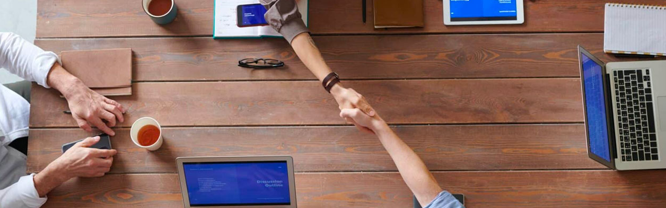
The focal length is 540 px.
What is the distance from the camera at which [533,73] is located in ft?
6.10

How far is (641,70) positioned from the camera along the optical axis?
1829 millimetres

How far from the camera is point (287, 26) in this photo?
182 centimetres

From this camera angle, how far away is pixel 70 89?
1.84 metres

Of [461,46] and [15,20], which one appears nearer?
[461,46]

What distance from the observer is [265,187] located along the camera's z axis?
1.64 metres

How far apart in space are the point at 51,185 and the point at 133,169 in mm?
248

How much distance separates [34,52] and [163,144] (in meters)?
0.55

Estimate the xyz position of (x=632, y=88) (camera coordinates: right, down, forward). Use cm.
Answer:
(102, -5, 181)

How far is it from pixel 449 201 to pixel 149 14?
3.86 feet

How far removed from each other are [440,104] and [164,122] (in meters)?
0.94

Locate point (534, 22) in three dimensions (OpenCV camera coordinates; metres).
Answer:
(0.72, -0.29, 1.91)

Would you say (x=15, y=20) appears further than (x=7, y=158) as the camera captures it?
Yes

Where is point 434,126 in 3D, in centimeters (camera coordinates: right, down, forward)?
(34, 8, 182)

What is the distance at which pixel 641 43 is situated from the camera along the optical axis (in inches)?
73.2

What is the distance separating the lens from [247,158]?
1553 mm

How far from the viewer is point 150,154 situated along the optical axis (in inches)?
72.2

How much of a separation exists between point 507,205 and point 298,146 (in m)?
0.71

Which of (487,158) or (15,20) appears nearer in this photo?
(487,158)

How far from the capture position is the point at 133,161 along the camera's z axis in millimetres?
1833

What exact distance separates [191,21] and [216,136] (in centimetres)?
44
